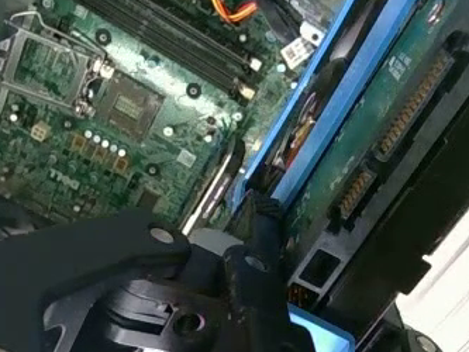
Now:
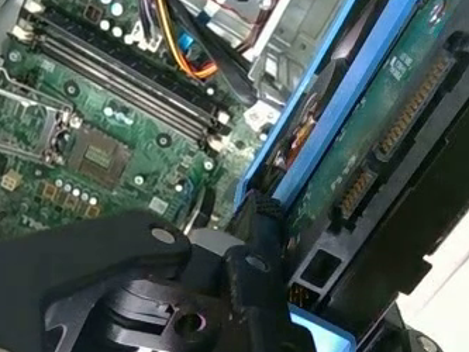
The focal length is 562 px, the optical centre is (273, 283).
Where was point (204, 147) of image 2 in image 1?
[235, 95]
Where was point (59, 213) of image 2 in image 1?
[87, 166]
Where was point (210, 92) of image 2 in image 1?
[242, 39]
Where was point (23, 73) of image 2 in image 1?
[56, 21]
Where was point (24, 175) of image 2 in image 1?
[53, 126]
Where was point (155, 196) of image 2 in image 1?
[184, 148]
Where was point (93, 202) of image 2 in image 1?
[122, 153]
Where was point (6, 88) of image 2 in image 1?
[40, 33]
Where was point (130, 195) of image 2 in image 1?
[158, 147]
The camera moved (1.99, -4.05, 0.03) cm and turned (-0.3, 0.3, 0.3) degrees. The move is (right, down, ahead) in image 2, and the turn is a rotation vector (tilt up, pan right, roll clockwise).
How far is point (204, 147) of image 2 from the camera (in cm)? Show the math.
Match in image 1: (235, 95)
Lens distortion: small
With the camera's turn undone = (235, 95) rotated by (0.3, -0.3, -0.3) degrees = (231, 92)
Shift in y = 92 - 147 = -55 px
Pixels from centre = 92 - 283 = -191 px
Depth = (focal length * move down - pixels from centre * move ahead) / shift = (562 * (-4.05) - (-191) * 0.03) / (-55) = (-2276.1 - (-5.73)) / (-55) = -2270.37 / (-55) = 41.3 cm
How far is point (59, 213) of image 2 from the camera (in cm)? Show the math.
Match in image 1: (87, 166)
Lens distortion: small
With the camera's turn undone = (87, 166) rotated by (0.3, -0.3, -0.3) degrees = (83, 164)
Shift in y = 164 - 213 = -49 px
Pixels from centre = 164 - 283 = -119 px
Depth = (focal length * move down - pixels from centre * move ahead) / shift = (562 * (-4.05) - (-119) * 0.03) / (-49) = (-2276.1 - (-3.57)) / (-49) = -2272.53 / (-49) = 46.4 cm
